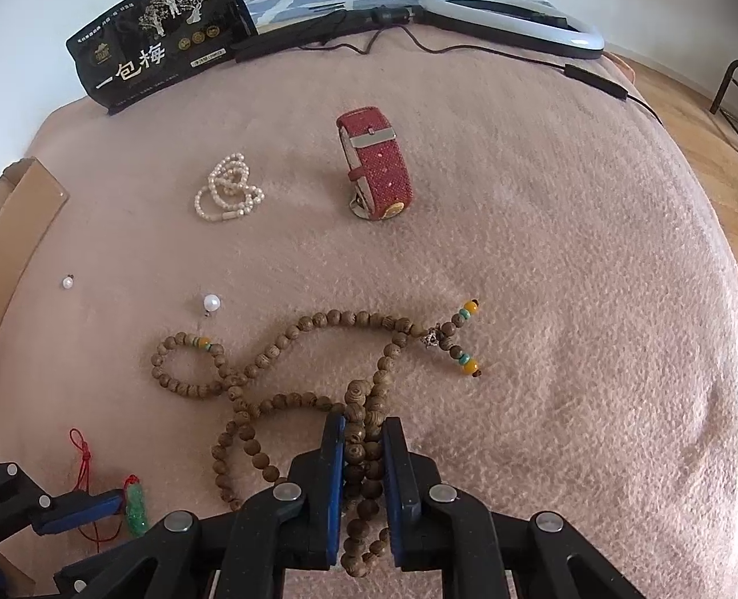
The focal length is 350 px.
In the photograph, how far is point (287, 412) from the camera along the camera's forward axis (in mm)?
141

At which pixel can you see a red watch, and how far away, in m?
(377, 165), 0.143 m

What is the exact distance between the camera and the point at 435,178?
0.192 metres

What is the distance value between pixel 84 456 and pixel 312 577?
0.469ft

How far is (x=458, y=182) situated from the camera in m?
0.189

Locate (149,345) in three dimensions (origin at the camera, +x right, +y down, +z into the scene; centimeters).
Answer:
(-11.8, 2.2, 16.2)

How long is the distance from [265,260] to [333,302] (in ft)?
0.151

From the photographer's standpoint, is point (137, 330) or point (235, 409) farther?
point (137, 330)

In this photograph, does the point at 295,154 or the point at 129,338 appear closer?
the point at 129,338

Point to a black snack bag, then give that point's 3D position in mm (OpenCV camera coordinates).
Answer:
[160,63], at (-256, -309, 311)

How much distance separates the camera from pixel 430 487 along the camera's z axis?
0.262 feet

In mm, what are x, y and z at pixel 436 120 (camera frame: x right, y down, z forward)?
(47, -126, 220)

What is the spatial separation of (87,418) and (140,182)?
0.190 metres

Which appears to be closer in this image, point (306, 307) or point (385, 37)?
point (306, 307)

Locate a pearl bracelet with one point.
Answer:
[228,187]

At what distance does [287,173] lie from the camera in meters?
0.208

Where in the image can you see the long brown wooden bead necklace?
(297, 336)

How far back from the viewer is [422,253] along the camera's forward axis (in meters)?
0.168

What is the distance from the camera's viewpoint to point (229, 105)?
271 millimetres

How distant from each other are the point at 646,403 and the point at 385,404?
12.6 centimetres

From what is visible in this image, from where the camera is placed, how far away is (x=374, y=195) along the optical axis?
0.149 metres
